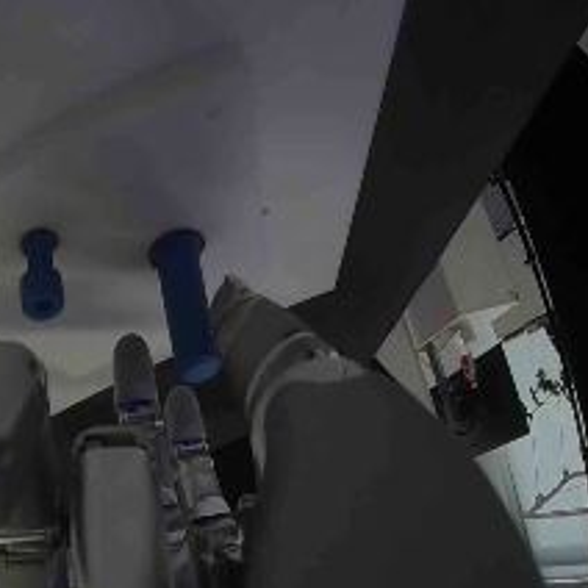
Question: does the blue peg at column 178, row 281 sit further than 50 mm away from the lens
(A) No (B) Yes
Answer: B

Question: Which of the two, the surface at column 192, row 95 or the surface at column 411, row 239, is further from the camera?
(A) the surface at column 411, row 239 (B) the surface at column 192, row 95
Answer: A

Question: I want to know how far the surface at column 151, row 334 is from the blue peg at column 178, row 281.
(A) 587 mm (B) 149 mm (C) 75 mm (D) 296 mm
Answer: C

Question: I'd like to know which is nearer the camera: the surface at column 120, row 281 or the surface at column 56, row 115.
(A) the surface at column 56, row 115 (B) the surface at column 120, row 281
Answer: A

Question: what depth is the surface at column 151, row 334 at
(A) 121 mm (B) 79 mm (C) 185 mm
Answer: C

